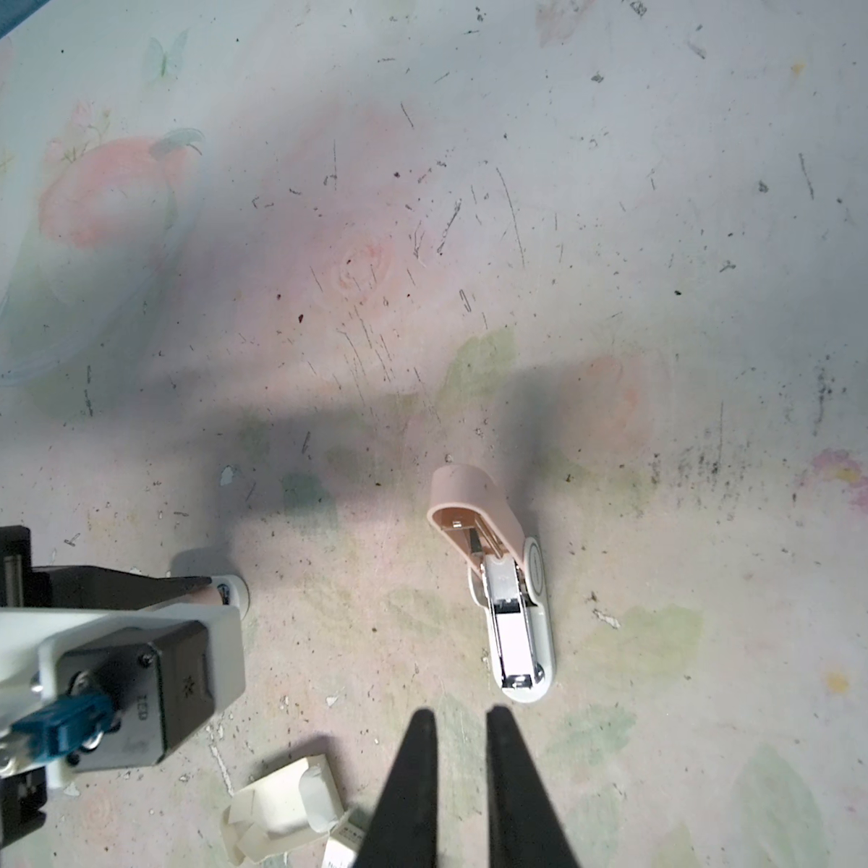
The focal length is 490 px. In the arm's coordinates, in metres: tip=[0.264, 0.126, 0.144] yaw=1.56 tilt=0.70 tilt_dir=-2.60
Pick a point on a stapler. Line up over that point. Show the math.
Stapler: pixel (506, 601)
Spot straight below the gripper: (572, 609)
Error right in the picture ≈ -0.025 m
Error up in the picture ≈ 0.004 m
Picture right, in the arm's axes = (cos(yaw), sin(yaw)) = (cos(1.56), sin(1.56)) = (0.011, 1.000)
Picture up, in the arm's axes = (-sin(yaw), cos(yaw)) = (-1.000, 0.011)
Move = error right * picture right + error up * picture up = -0.025 * (0.011, 1.000) + 0.004 * (-1.000, 0.011) = (-0.004, -0.025) m
Goal = tip + move = (0.264, 0.126) + (-0.004, -0.025) = (0.260, 0.101) m
Distance to move = sqrt((-0.004)^2 + (-0.025)^2) = 0.025 m
Lined up already (within 0.02 m)? 0.025 >= 0.02, so no
